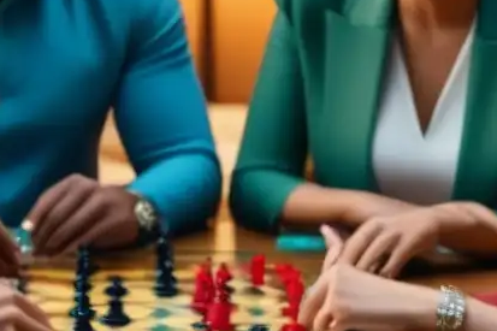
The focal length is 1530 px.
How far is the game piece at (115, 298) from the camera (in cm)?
170.7
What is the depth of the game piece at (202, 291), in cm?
178.1
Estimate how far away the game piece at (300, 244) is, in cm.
215.0
